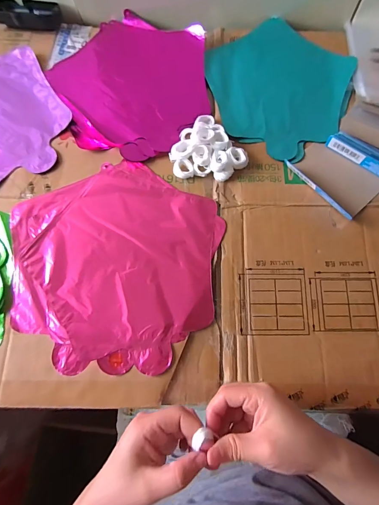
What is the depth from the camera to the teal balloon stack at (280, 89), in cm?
44.5
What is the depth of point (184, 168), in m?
0.391
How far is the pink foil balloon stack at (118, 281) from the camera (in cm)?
36.9
